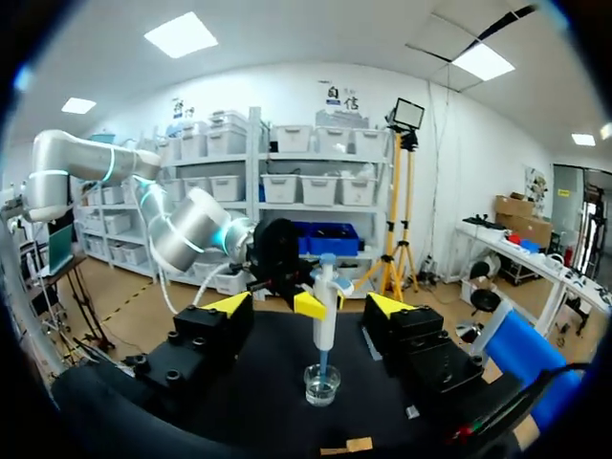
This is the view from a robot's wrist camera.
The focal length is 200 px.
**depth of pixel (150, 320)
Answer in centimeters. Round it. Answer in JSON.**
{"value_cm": 125}

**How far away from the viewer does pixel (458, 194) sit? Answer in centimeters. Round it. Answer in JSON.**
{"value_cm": 212}

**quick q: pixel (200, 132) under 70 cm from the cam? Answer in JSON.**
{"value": false}

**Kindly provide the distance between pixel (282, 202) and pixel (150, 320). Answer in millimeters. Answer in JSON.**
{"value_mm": 1684}

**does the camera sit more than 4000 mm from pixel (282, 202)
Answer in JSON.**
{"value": false}

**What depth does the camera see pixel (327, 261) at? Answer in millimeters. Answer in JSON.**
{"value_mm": 215}

